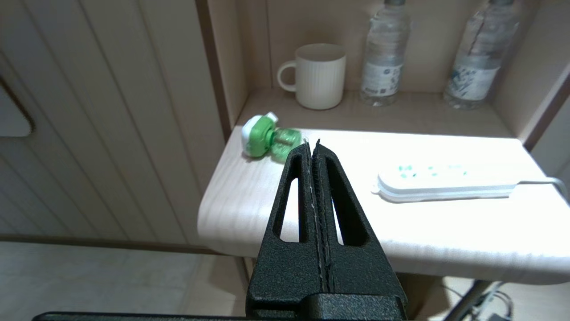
With the gripper opened to 9 centimetres, will the white mug fit between the fingers?
no
